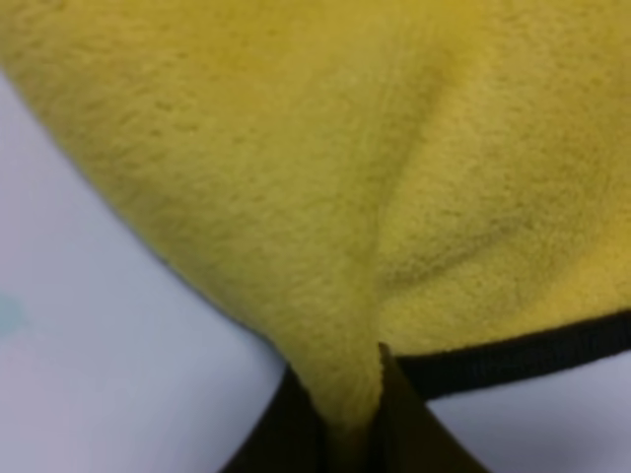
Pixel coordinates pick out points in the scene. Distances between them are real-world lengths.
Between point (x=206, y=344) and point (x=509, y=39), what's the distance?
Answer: Just about 76 millimetres.
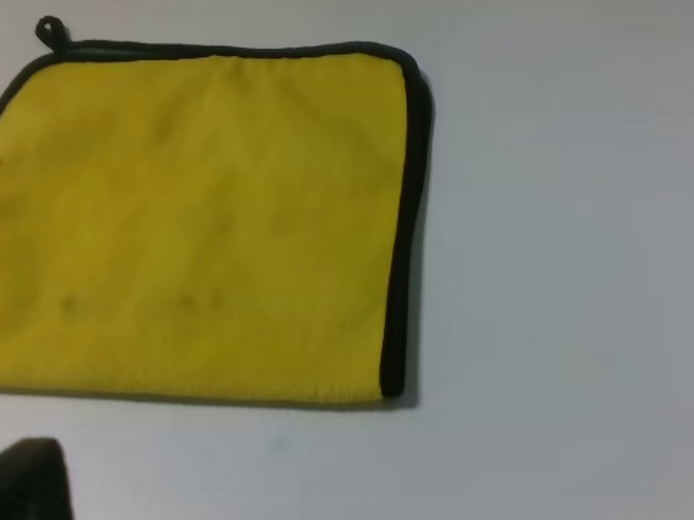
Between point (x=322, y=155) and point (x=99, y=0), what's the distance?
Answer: Just about 274 millimetres.
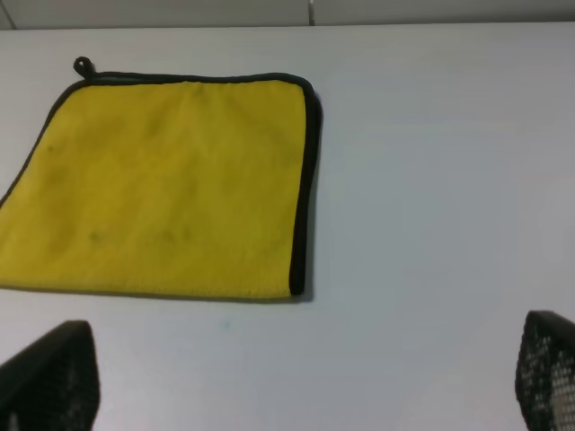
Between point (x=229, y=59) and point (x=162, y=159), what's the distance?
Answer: Just about 183 millimetres.
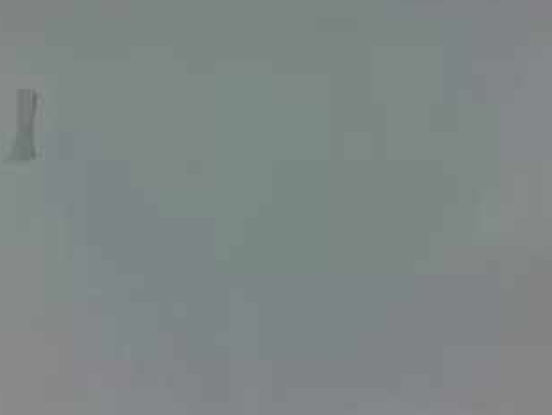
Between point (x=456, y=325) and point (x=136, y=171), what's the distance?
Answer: Just about 146 millimetres.
